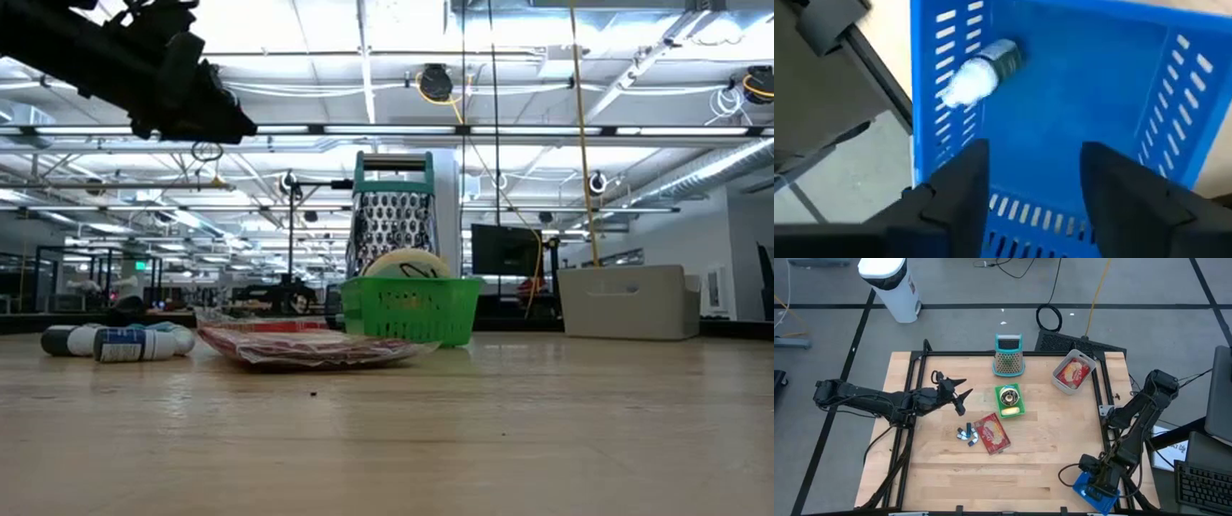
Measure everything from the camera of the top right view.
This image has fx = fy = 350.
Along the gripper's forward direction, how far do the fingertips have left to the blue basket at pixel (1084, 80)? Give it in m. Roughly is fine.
Roughly 0.08 meters.
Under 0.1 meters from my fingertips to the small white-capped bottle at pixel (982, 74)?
Yes.
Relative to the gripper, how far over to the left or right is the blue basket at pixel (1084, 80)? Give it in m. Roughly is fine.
Right by 0.03 meters.
